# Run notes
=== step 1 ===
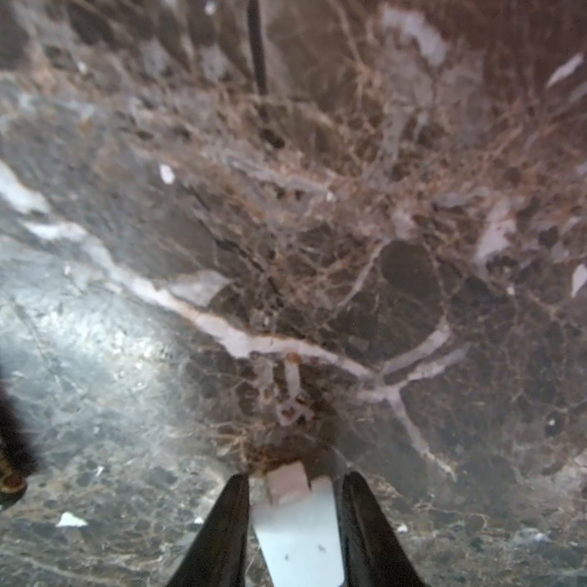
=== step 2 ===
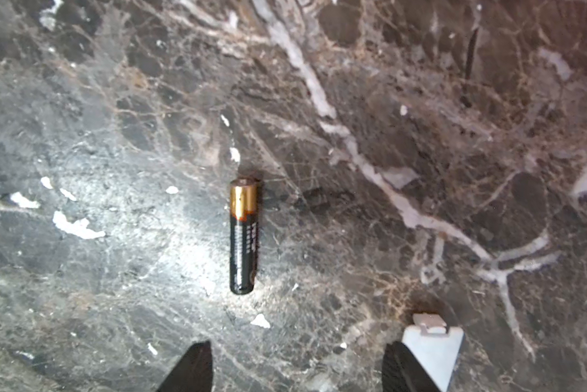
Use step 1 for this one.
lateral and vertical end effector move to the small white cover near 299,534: right by 0.3 centimeters / down by 2.0 centimeters
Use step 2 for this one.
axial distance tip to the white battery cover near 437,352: 3.1 centimeters
